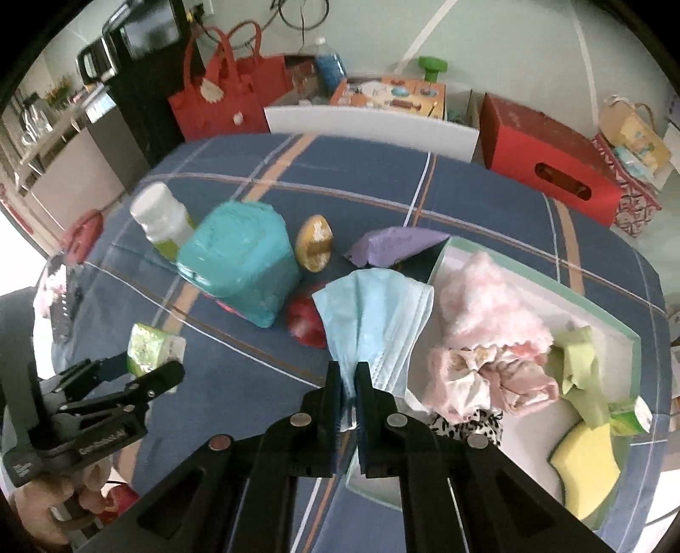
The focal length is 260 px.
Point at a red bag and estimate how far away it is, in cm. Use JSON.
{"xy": [221, 101], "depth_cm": 41.1}
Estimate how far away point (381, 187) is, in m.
0.310
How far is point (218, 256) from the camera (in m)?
0.174
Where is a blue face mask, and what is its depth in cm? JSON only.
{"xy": [374, 314], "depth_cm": 13.5}
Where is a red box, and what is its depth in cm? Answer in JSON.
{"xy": [548, 157], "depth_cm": 32.2}
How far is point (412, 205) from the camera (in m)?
0.292
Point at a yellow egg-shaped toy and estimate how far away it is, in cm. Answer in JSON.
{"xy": [314, 249], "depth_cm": 23.5}
